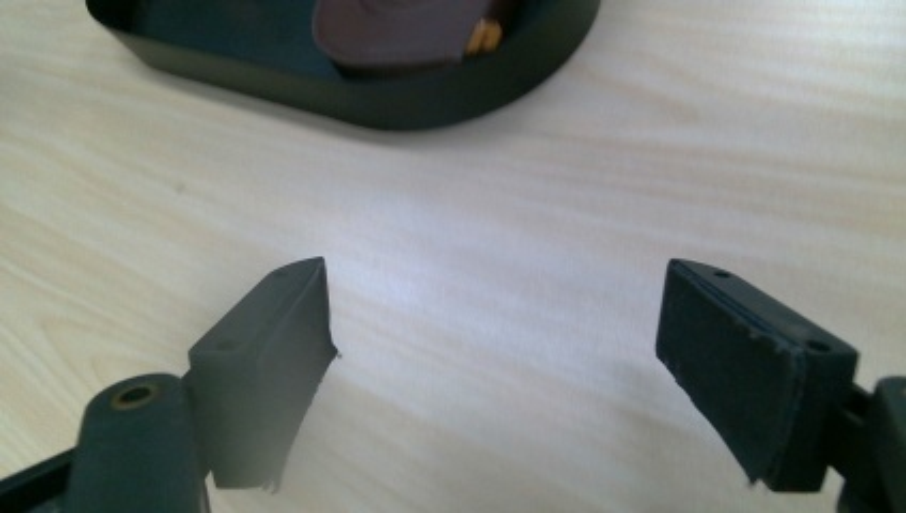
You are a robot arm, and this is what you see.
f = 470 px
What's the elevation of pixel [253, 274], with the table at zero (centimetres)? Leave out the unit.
0.0

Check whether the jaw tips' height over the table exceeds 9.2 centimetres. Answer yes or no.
No.

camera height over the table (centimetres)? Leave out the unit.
14.8

